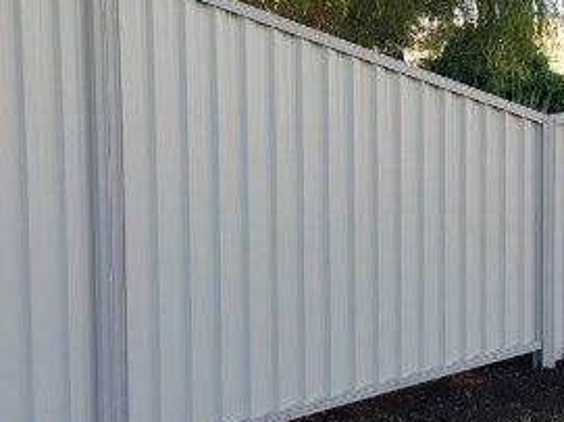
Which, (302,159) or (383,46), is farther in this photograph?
(383,46)

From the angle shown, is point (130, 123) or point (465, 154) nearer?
point (130, 123)

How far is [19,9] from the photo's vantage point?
4018 millimetres

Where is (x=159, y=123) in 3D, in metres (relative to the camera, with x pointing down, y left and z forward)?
(-0.31, 0.43, 4.38)

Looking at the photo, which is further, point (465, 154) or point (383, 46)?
point (383, 46)

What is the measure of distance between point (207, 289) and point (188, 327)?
154 millimetres

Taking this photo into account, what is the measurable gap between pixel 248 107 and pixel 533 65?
5.58 m

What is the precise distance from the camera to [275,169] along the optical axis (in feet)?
15.6

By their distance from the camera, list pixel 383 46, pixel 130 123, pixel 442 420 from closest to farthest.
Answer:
pixel 130 123, pixel 442 420, pixel 383 46

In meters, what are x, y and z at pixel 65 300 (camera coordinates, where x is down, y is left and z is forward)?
(0.30, 0.72, 4.24)

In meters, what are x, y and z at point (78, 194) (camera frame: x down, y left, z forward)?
(-0.06, 0.68, 4.22)

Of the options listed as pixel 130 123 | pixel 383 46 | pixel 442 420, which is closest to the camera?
pixel 130 123

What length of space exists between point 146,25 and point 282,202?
0.91 metres

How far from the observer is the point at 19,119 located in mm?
4065

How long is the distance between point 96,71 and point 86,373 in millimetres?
1042

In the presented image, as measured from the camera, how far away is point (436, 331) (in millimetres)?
5391

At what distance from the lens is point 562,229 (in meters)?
5.83

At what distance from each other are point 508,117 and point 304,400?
65.7 inches

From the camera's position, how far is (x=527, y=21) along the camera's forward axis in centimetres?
750

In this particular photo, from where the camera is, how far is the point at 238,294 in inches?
185

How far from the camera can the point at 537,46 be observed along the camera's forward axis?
8.84m

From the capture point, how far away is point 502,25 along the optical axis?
7384 millimetres

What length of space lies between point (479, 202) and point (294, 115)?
117cm
